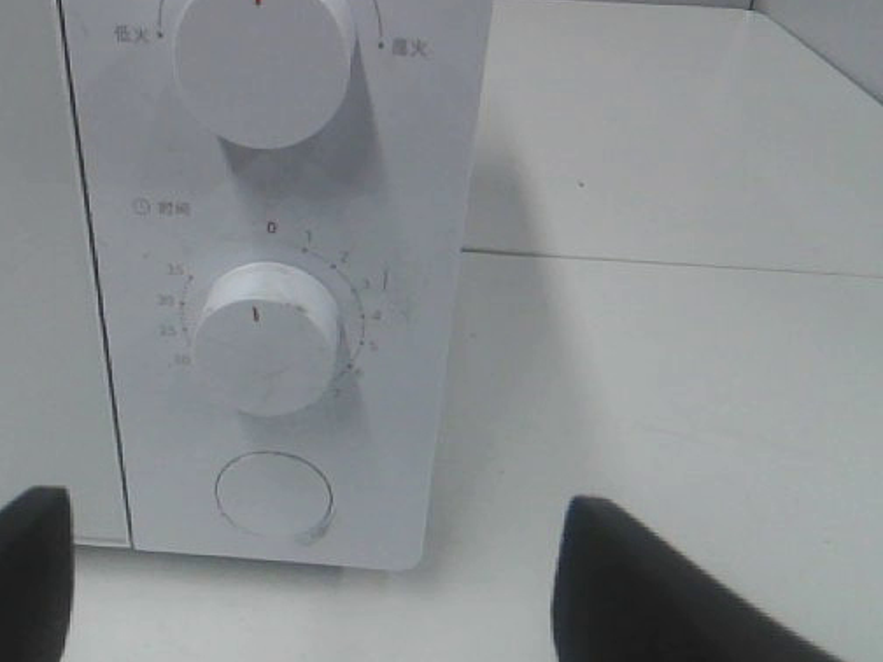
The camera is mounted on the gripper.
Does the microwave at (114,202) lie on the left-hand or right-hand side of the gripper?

left

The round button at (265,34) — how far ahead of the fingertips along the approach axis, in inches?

3.3 inches

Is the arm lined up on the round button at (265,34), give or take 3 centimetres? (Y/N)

N

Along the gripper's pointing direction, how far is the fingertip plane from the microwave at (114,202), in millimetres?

111 millimetres

